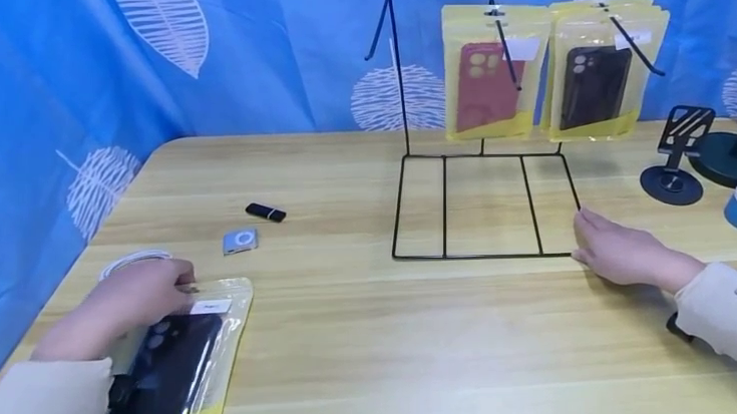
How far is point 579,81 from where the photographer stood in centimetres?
51.2

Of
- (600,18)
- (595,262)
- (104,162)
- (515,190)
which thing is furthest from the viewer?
(104,162)

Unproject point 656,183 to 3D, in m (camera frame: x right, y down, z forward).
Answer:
(0.424, -0.033, 0.625)

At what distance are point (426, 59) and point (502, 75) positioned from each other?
0.704 feet

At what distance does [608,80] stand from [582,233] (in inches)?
8.49

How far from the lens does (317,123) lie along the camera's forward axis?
31.72 inches

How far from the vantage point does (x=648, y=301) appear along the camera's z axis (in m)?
0.503

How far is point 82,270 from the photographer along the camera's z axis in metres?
0.659

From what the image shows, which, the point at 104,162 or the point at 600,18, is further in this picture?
the point at 104,162

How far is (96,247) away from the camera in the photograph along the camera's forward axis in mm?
703

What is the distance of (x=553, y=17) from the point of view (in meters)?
0.457

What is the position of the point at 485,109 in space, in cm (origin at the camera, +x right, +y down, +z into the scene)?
(14.5, -13.5, 56.3)

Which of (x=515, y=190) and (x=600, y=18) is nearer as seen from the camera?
(x=600, y=18)

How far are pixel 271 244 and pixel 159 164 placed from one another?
0.279 meters

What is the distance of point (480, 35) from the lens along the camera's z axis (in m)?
0.478

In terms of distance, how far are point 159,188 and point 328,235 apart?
281 mm

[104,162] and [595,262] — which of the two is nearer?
[595,262]

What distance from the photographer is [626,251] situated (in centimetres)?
46.3

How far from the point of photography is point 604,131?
57.2 cm

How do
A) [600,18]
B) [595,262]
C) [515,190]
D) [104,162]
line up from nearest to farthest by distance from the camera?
[600,18]
[595,262]
[515,190]
[104,162]

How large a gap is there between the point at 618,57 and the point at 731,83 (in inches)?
14.74

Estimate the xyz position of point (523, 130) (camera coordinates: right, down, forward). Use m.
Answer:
(0.208, -0.114, 0.600)

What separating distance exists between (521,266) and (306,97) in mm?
439
